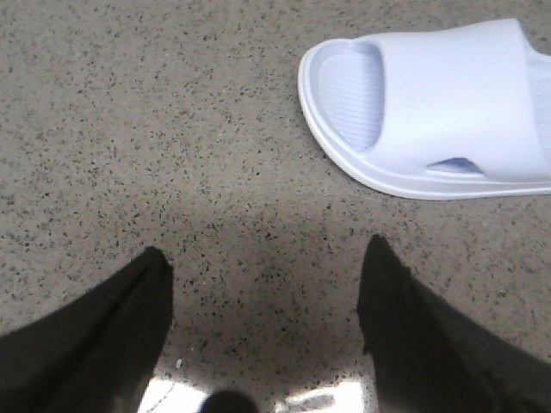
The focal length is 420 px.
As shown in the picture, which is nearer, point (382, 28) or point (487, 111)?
point (487, 111)

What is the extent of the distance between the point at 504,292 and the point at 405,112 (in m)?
0.118

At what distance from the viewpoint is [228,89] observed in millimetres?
279

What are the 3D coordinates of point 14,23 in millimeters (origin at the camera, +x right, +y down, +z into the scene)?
(-178, -111, 288)

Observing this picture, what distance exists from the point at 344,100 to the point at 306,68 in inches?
1.20

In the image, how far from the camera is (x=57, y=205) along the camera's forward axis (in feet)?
0.812

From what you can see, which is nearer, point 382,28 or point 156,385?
point 156,385

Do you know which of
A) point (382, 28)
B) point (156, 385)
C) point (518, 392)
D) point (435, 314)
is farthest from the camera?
point (382, 28)

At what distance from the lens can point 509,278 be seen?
24.7 centimetres

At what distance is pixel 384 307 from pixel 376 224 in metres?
0.157

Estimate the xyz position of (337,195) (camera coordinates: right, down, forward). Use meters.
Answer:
(0.038, 0.005, 0.259)

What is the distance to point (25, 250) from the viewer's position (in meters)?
0.238

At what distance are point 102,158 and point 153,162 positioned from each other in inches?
1.20

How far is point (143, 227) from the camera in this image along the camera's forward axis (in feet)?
0.805

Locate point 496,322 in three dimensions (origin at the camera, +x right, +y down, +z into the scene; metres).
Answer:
(0.123, 0.076, 0.238)

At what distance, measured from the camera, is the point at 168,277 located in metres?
0.111

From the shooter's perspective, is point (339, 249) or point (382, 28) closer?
point (339, 249)

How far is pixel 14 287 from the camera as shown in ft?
0.759

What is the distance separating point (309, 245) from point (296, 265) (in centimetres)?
1.4

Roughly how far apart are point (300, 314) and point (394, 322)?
0.472 feet

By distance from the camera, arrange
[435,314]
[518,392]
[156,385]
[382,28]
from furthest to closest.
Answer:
[382,28], [156,385], [435,314], [518,392]

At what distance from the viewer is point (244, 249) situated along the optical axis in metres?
0.244

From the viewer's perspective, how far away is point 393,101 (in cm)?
23.9
